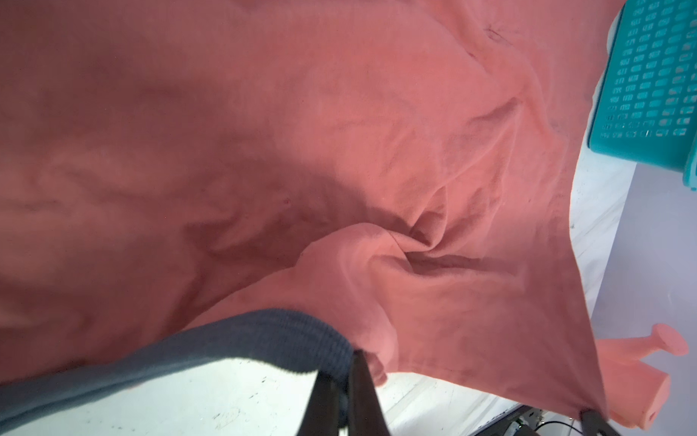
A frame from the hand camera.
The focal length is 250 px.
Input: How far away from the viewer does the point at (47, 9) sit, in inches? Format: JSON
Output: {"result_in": 4.4}
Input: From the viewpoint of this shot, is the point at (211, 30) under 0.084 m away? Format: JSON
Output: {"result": false}
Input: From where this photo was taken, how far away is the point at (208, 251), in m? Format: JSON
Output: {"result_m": 0.160}
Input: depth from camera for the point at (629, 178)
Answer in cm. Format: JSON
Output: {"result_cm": 44.6}
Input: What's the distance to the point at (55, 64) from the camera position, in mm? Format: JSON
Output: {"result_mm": 116}
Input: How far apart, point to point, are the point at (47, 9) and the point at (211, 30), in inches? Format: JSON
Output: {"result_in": 2.6}
